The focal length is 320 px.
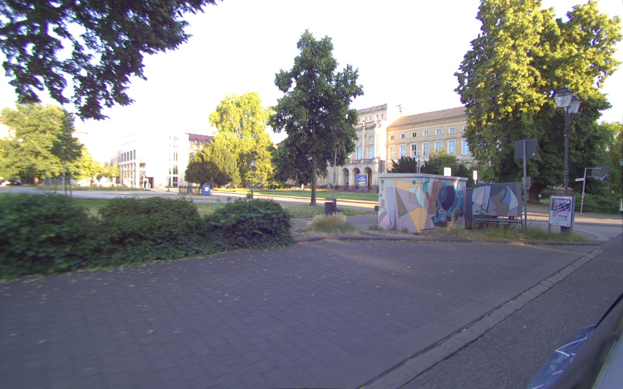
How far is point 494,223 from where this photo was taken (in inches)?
365

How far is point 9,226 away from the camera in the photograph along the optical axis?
4.50 metres

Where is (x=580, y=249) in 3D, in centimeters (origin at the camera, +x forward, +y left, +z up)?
(801, -678, -140)

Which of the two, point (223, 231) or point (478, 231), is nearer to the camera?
point (223, 231)

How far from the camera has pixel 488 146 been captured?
3143 centimetres

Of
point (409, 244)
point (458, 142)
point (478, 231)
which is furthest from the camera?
point (458, 142)

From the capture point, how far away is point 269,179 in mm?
17554

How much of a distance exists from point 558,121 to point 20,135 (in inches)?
3528

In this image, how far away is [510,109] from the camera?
3070 centimetres

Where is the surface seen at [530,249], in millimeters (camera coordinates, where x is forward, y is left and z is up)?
(7928, -5478, -1386)

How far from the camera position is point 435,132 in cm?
7880

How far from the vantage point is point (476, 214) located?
38.7 ft

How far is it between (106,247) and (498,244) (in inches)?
347

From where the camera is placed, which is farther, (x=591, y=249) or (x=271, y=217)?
(x=591, y=249)

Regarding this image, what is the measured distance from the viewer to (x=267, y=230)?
7415 mm

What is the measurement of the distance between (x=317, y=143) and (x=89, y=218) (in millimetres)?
13691

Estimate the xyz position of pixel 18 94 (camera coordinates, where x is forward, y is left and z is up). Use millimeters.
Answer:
(9956, 8921, 2864)

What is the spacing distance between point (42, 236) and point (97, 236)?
2.26 feet

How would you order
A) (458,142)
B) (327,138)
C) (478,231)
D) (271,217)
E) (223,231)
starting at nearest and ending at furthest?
(223,231)
(271,217)
(478,231)
(327,138)
(458,142)

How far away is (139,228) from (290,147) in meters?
12.5

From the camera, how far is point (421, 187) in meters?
9.33

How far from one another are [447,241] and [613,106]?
3129 cm
